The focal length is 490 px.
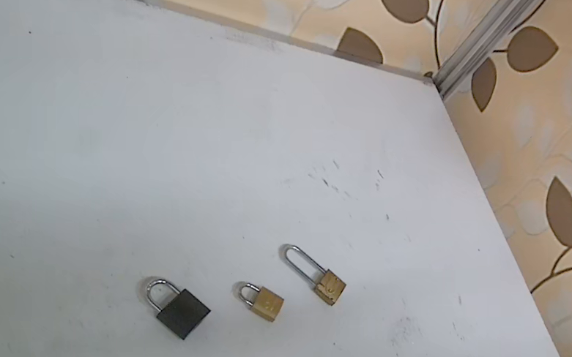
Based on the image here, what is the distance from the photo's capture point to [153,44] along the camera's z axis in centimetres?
62.1

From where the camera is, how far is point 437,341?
54.7cm

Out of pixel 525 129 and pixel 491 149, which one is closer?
pixel 525 129

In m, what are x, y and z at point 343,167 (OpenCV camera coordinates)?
(0.077, -0.013, 0.647)

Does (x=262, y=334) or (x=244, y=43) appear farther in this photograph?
(x=244, y=43)

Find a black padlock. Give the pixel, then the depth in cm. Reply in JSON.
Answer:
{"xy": [182, 312], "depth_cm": 43.9}

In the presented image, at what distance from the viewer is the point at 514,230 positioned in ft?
2.609

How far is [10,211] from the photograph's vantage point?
44.8 centimetres

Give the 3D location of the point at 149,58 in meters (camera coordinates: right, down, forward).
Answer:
(-0.132, -0.113, 0.607)

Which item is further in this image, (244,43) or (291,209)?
(244,43)

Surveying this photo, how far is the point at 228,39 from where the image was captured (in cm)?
68.6

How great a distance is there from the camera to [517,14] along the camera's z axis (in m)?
0.808

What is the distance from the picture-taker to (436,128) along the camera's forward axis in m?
0.810

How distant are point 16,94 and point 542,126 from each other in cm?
68.7

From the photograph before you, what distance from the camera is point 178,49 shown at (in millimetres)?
635

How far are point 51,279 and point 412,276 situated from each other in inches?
14.40

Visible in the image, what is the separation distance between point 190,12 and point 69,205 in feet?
1.052

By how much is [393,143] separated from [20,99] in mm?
430
